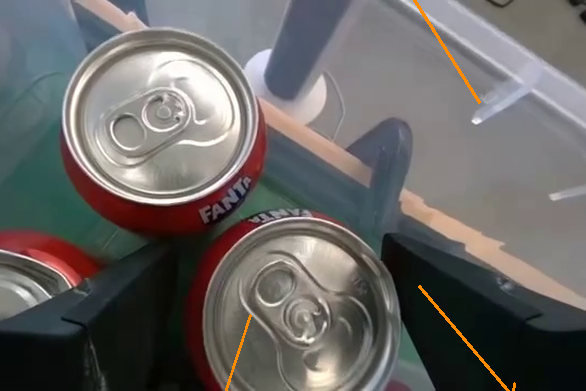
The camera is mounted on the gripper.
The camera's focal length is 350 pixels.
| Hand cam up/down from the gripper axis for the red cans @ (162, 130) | up |
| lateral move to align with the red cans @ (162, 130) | left: 4 centimeters |
